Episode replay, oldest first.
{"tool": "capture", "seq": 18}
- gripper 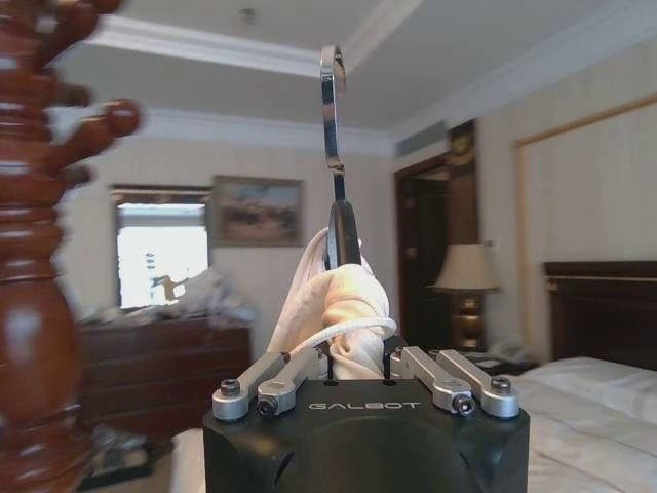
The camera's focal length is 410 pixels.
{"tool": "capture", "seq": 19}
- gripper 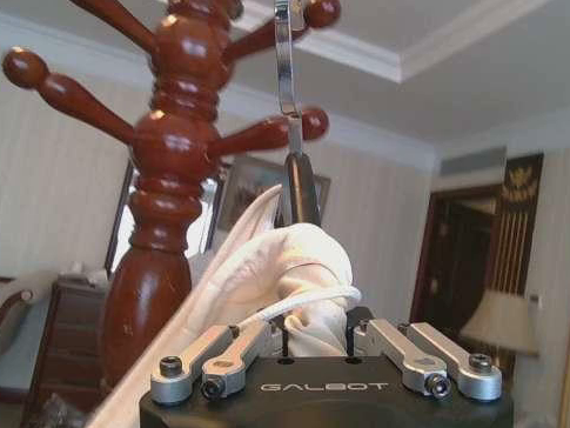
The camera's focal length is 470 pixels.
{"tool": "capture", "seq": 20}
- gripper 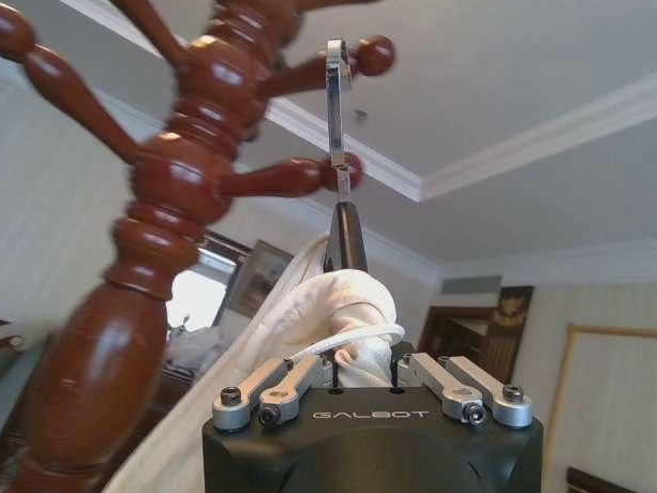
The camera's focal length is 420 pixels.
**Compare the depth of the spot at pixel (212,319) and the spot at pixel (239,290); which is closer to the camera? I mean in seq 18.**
spot at pixel (212,319)

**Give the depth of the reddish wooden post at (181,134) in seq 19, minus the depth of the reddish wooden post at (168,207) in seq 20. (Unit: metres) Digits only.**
0.09

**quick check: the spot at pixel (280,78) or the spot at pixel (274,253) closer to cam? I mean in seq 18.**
spot at pixel (280,78)

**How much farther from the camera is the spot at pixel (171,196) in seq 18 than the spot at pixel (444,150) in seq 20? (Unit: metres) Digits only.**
0.72

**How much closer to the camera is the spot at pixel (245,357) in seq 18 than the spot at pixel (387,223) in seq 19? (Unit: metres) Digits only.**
0.96

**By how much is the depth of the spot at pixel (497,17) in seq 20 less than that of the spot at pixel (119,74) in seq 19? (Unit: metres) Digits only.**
1.76

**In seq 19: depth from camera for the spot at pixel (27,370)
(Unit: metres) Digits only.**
3.03

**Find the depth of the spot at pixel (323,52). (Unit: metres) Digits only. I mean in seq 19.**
2.72

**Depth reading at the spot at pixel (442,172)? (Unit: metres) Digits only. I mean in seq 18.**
3.49

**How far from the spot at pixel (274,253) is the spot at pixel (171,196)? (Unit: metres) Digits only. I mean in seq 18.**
0.97

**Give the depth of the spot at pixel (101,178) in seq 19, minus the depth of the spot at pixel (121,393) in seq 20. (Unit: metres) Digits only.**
2.93

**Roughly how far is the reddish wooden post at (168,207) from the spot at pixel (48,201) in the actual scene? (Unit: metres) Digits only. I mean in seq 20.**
3.15

